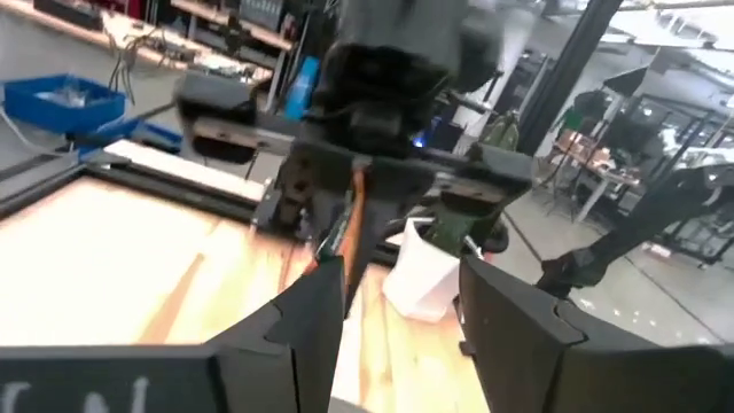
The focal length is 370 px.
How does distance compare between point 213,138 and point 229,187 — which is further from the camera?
point 229,187

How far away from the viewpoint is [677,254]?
4.87 meters

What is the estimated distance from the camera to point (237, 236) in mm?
667

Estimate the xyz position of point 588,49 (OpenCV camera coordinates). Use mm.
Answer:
(347, -253, 582)

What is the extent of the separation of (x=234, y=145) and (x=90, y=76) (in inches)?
146.73

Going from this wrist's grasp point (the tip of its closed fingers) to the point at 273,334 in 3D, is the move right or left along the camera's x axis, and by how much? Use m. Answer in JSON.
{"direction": "left", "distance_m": 0.026}

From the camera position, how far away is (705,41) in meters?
4.12

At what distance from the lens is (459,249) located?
25.11 inches

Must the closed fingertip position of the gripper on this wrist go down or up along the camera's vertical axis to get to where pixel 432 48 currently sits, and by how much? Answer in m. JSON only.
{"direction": "up", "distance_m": 0.082}

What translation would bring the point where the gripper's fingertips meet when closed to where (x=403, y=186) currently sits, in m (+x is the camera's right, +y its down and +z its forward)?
(0.006, -0.030, 0.071)

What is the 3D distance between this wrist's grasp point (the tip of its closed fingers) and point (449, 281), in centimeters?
52.3

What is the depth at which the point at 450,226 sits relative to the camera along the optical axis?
611mm

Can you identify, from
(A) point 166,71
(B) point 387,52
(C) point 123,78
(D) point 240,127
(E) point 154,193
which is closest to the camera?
(B) point 387,52

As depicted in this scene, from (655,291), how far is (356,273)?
4.77m

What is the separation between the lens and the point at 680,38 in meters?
4.19

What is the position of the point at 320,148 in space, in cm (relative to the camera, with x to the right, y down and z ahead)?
(-2.3, -2.8, 17.1)

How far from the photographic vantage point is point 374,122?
179 millimetres

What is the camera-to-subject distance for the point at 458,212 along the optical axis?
0.775 feet

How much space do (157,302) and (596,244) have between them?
30.54 inches

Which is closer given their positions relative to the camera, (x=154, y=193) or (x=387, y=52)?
(x=387, y=52)

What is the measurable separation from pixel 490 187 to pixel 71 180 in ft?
2.35

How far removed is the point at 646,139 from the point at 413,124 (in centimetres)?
566.5

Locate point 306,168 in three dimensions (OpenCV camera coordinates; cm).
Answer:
(-3.0, -2.0, 17.9)

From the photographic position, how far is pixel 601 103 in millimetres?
4688

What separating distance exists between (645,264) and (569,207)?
43.38 inches

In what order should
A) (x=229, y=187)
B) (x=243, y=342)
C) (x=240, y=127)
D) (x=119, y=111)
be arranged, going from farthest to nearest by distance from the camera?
(x=119, y=111) → (x=229, y=187) → (x=240, y=127) → (x=243, y=342)
